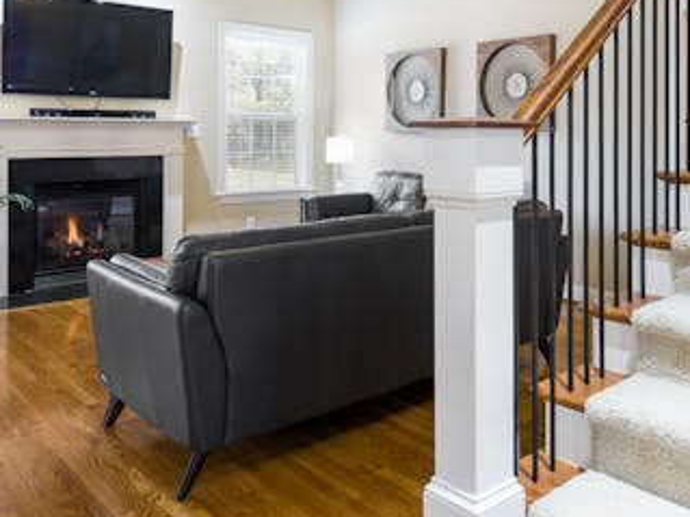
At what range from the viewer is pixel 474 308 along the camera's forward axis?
157 cm

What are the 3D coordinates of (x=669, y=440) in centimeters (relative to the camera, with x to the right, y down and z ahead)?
(77, 42, 169)

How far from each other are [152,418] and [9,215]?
3.35m

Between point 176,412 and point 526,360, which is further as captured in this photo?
point 526,360

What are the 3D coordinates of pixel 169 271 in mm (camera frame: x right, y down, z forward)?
(-569, 27, 2530)

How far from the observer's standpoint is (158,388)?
2693 millimetres

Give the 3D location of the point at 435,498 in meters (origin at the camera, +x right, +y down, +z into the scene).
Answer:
(0.22, 0.53, 1.71)

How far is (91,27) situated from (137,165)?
3.72ft

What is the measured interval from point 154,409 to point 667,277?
5.96ft

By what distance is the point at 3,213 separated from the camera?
5.47 meters

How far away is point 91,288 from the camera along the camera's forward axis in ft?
10.1

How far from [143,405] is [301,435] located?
63 cm

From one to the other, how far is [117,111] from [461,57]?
2.85 metres

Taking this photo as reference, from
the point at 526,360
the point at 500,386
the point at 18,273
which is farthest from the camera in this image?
the point at 18,273

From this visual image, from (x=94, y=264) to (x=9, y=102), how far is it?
10.5ft

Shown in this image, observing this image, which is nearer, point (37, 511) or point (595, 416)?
point (595, 416)

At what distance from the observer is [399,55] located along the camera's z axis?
6361 mm

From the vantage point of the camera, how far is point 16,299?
18.2ft

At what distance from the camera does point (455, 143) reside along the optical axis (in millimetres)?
1529

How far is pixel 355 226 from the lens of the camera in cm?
282

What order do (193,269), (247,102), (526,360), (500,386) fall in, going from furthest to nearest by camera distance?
1. (247,102)
2. (526,360)
3. (193,269)
4. (500,386)

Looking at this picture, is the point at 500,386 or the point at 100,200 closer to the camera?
the point at 500,386

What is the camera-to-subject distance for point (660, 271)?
217 cm
